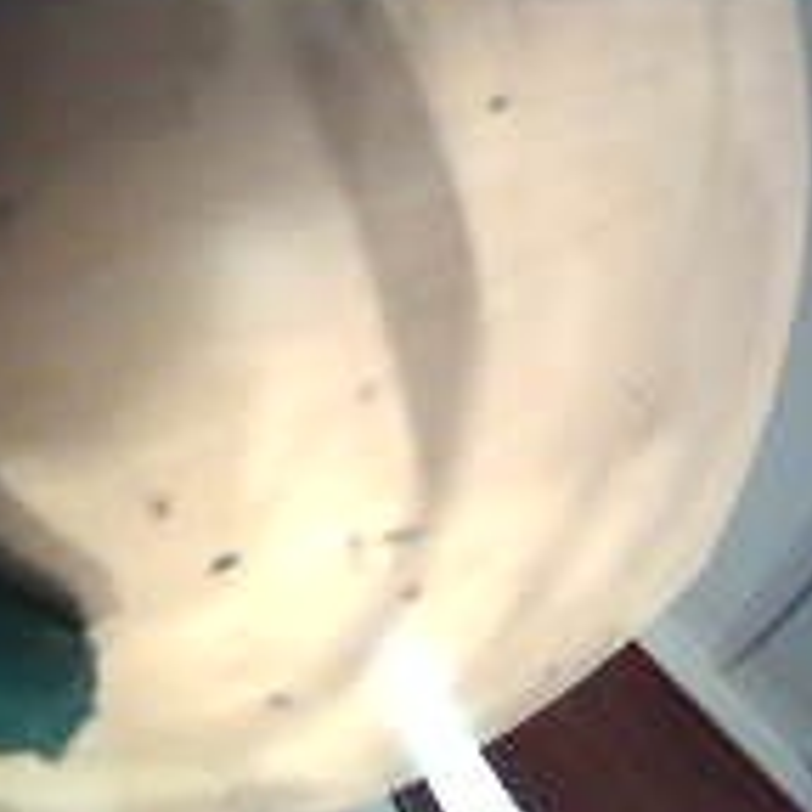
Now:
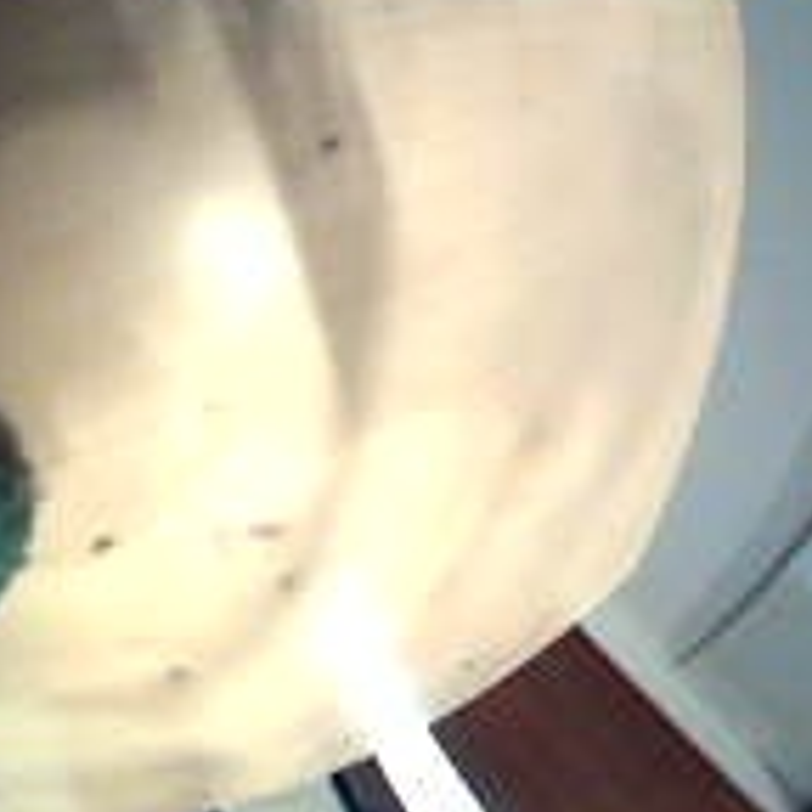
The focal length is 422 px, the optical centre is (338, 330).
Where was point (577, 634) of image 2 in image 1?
[634, 648]
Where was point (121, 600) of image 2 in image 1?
[236, 631]
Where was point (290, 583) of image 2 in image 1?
[401, 603]
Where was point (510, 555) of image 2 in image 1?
[596, 565]
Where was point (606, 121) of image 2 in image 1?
[691, 134]
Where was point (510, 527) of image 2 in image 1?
[599, 536]
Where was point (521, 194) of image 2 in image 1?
[627, 208]
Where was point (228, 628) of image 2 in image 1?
[335, 652]
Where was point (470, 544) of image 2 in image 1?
[564, 555]
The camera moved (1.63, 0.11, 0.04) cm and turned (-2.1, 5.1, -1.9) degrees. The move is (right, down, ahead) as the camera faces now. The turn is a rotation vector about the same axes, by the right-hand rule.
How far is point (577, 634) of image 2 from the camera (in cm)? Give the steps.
Match in image 1: (634, 648)
Lens distortion: too large to triangulate
Estimated depth ≈ 105.8 cm
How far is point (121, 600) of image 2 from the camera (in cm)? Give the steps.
Match in image 1: (236, 631)
Lens distortion: too large to triangulate
Estimated depth ≈ 7.3 cm
